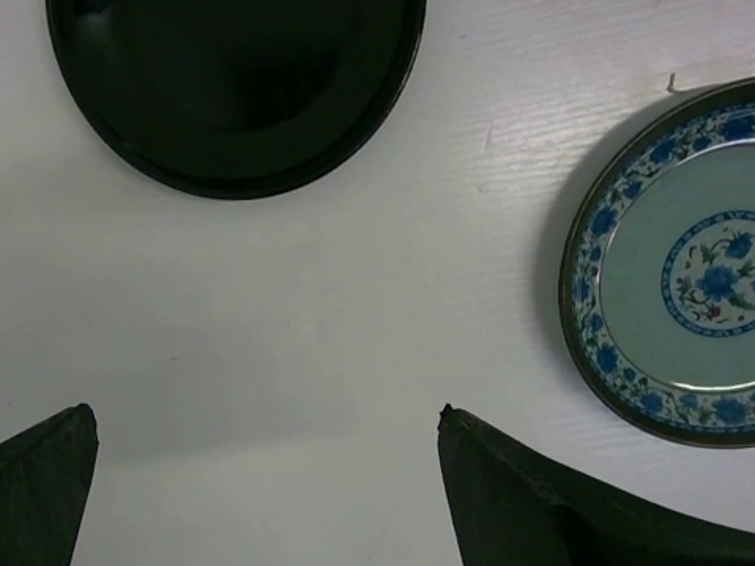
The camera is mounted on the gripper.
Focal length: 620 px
<question>If the robot moves its gripper to the left, does the gripper head away from the blue-grey patterned plate @ (x=689, y=275)? (Y/N)</question>
<answer>Y</answer>
<question>To get to the glossy black plate @ (x=237, y=71), does the blue-grey patterned plate @ (x=689, y=275) need to travel up or down in the frame?</question>
<answer>up</answer>
<question>Would going 8cm forward leave the gripper's fingertips short of the glossy black plate @ (x=237, y=71)? (Y/N)</question>
<answer>Y</answer>
<question>Taking the blue-grey patterned plate @ (x=689, y=275) as the reference point, is the glossy black plate @ (x=237, y=71) to the right or to the left in the picture?</question>
<answer>left</answer>
